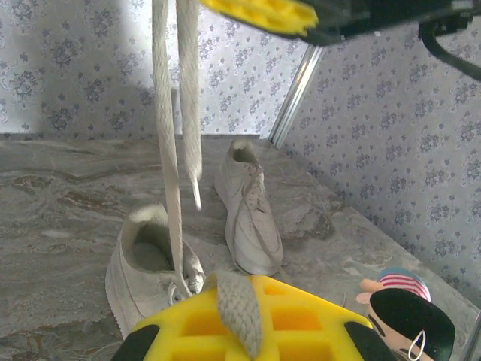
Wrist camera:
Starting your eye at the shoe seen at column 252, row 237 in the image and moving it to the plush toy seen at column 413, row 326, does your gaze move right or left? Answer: right
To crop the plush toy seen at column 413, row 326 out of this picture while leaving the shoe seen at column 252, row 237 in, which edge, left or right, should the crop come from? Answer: right
